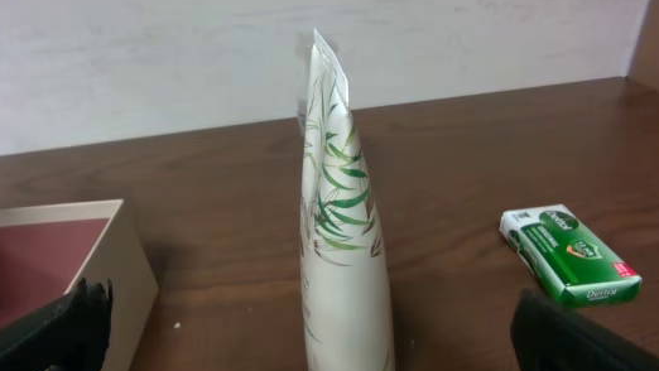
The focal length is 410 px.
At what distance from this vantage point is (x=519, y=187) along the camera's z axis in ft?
1.382

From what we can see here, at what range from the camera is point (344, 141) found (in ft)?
0.501

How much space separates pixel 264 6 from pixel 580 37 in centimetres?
44.8

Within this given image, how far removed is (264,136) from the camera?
559 millimetres

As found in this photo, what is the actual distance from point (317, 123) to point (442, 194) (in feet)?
0.945

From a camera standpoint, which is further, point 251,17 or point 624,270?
point 251,17

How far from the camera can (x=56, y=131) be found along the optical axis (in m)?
0.563

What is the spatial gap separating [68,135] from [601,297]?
25.38 inches

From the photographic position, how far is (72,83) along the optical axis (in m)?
0.530

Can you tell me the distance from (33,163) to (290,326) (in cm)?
47.7

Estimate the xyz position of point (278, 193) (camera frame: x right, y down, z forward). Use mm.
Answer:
(-55, 9, 440)

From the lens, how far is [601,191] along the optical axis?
1.330ft

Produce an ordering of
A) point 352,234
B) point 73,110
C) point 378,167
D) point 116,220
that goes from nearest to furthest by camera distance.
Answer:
point 352,234 < point 116,220 < point 378,167 < point 73,110

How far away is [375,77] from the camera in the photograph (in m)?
0.581

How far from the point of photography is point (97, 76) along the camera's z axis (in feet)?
1.735

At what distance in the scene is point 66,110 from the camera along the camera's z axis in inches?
21.62

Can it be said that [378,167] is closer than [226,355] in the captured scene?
No

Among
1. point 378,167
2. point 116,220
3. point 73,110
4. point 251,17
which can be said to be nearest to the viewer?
point 116,220

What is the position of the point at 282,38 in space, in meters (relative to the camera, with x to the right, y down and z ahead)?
(-0.063, -0.195, 0.534)

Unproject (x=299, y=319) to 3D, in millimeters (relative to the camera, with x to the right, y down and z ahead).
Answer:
(-22, 98, 302)

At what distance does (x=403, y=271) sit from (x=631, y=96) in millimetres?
475

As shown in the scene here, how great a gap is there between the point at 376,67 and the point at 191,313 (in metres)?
0.410

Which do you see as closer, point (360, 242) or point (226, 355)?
point (360, 242)
